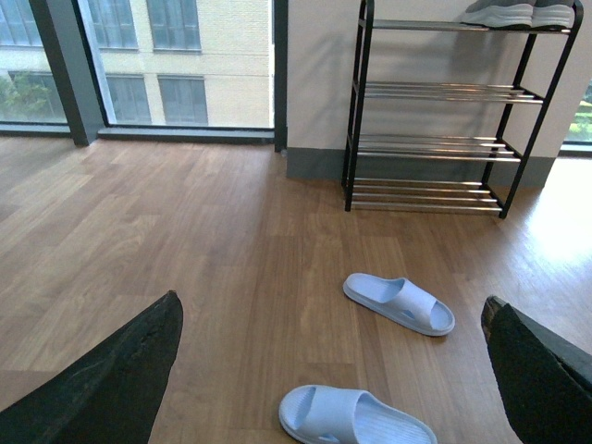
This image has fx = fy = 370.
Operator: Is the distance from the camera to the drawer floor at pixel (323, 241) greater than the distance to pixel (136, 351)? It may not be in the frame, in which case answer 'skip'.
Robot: skip
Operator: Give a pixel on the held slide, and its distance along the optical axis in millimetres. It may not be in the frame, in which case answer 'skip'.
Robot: skip
